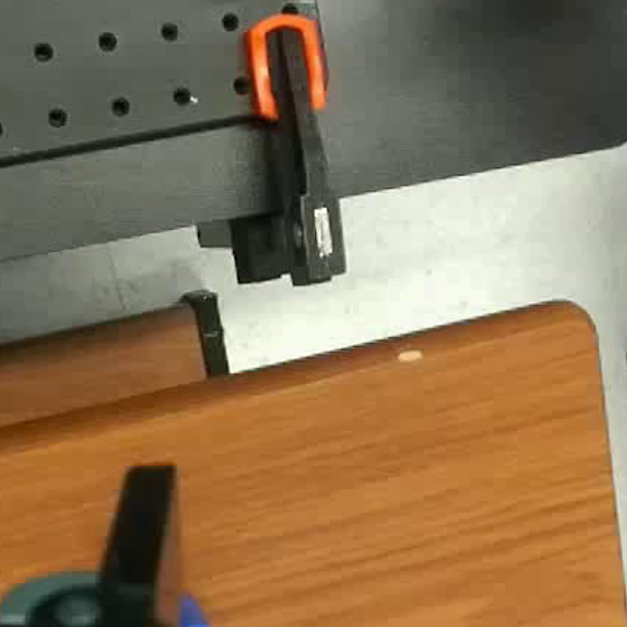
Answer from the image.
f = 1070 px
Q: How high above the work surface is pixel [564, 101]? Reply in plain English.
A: Its height is 0.0 centimetres.
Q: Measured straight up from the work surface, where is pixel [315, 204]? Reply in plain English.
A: Its height is 1.5 centimetres.
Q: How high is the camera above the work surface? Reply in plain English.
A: The camera is at 44.5 centimetres.
